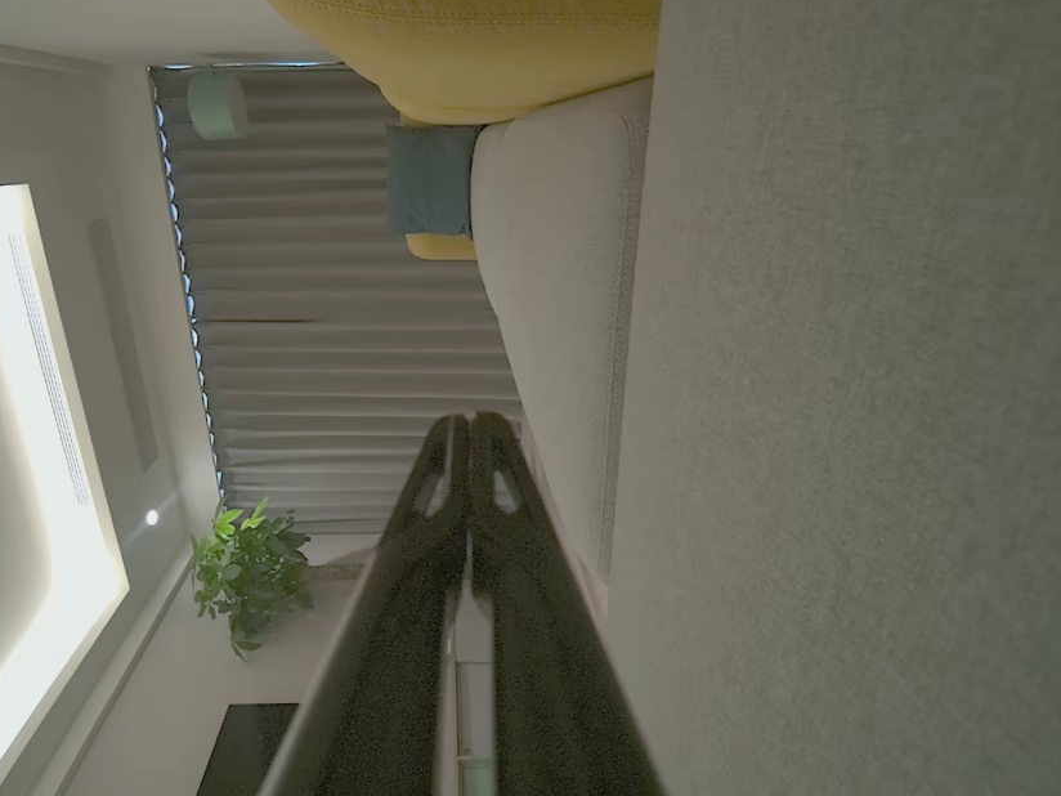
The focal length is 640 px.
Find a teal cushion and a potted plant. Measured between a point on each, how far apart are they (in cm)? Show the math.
Teal cushion: at (431, 150), depth ≈ 271.2 cm
Potted plant: at (249, 559), depth ≈ 361.8 cm
Difference across the image ≈ 228.3 cm
Depth difference = 361.8 - 271.2 = 90.6 cm
Distance = √(difference across the image² + depth difference²) = √(228.3² + 90.6²) = 245.6 cm
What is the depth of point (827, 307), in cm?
19.1
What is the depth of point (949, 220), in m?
0.146
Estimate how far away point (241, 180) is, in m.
3.689
